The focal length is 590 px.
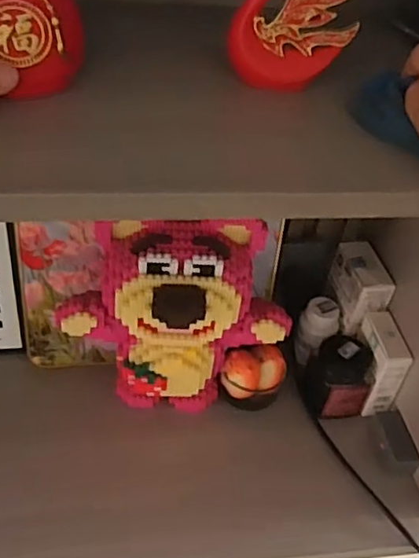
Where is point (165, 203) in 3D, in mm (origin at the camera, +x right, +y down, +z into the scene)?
(-24, -41, 314)

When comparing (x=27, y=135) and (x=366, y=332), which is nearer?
(x=27, y=135)

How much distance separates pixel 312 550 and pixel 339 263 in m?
0.335

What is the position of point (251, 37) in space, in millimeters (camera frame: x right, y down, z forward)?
(28, -164, 394)

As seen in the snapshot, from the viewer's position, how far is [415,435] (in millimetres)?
686

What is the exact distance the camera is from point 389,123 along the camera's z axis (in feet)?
1.195

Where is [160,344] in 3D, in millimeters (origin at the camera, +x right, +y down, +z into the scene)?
(-50, 65, 601)

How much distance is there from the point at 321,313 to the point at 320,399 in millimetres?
102

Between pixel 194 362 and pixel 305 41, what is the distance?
1.167ft

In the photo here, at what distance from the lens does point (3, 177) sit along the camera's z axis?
39.5cm

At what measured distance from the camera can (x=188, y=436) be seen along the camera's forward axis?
756 mm

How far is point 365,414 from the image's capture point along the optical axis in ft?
2.378

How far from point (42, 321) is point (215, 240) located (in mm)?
260

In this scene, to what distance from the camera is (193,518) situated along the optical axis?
74.4cm

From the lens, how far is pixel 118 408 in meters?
0.755

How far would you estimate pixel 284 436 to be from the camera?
0.736 metres

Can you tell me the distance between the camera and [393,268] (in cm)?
70.3

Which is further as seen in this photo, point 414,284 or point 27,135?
point 414,284

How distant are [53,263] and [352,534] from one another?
45.2 cm

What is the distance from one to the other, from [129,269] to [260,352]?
0.716 feet
